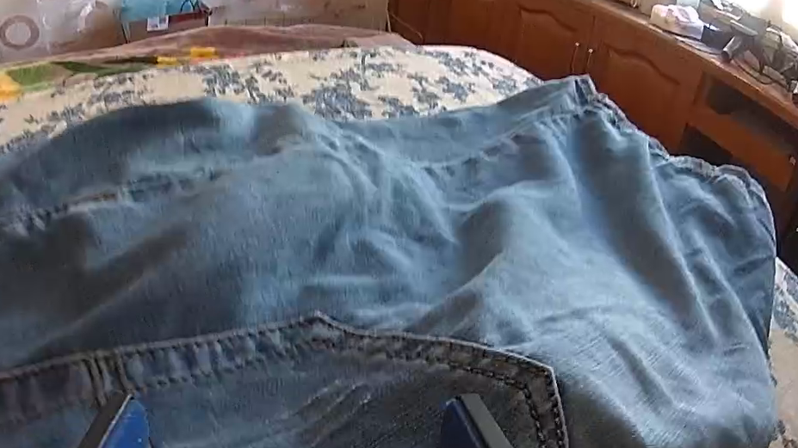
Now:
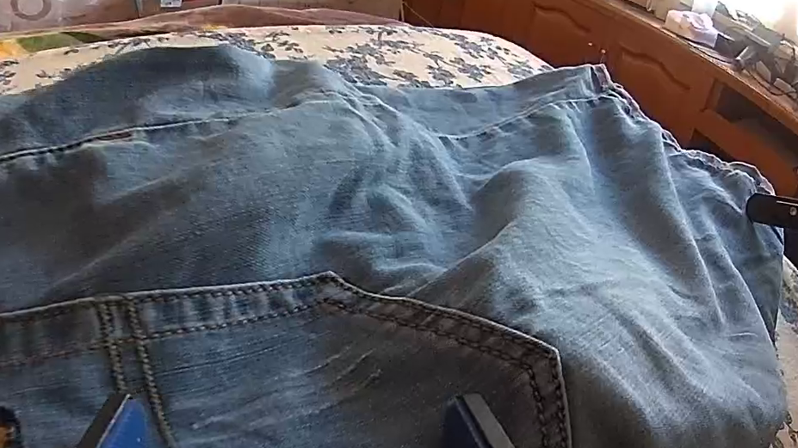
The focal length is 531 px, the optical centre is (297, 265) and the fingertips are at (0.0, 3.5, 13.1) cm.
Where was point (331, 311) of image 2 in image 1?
[319, 349]
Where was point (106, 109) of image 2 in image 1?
[90, 169]
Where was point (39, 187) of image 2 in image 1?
[30, 251]
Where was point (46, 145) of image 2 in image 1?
[33, 209]
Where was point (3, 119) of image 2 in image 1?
out of view
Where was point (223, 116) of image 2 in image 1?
[205, 169]
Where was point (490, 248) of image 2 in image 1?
[477, 282]
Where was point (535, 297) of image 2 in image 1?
[524, 330]
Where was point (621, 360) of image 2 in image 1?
[613, 381]
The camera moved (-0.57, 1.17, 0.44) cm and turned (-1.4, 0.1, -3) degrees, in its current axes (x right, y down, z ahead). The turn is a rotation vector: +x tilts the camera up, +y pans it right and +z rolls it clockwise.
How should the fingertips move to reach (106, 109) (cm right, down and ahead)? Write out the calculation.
In image 1: (90, 169)
Lens distortion: too large to triangulate
Depth ≈ 18.1 cm
Right of the camera ≈ -7.0 cm
Down from the camera ≈ -5.8 cm
Offset = (right, down, depth) - fingertips = (-7.0, -5.8, 18.1) - (0.0, 3.5, 13.1) = (-7.0, -9.3, 5.0) cm
Between the fingers? no
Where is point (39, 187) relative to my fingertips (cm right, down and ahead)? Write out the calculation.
In image 1: (30, 251)
Lens distortion: too large to triangulate
Depth ≈ 15.6 cm
Right of the camera ≈ -8.4 cm
Down from the camera ≈ -2.6 cm
Offset = (right, down, depth) - fingertips = (-8.4, -2.6, 15.6) - (0.0, 3.5, 13.1) = (-8.4, -6.1, 2.5) cm
Between the fingers? no
